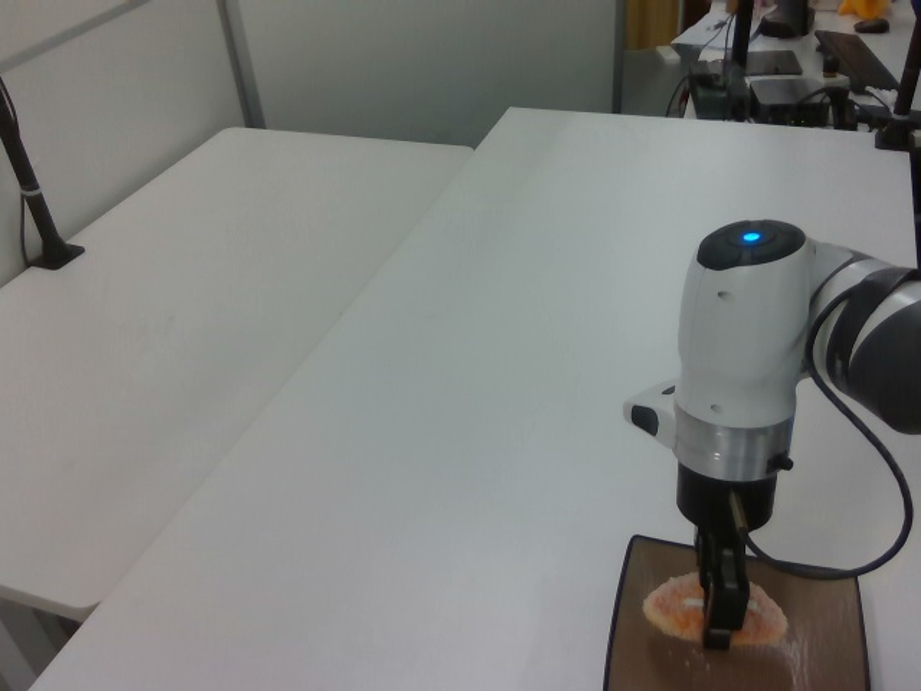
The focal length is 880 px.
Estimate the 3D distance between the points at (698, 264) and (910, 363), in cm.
14.8
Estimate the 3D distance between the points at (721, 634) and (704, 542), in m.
0.082
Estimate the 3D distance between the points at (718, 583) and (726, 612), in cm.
3.1
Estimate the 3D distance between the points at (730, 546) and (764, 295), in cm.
21.4
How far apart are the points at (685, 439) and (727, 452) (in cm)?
3.4
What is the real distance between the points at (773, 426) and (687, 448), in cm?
6.6
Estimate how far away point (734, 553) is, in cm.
68.5
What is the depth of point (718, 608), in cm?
68.0
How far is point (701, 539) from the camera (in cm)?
71.2
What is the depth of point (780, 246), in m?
0.586
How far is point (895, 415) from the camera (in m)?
0.580
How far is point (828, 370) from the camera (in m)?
0.627
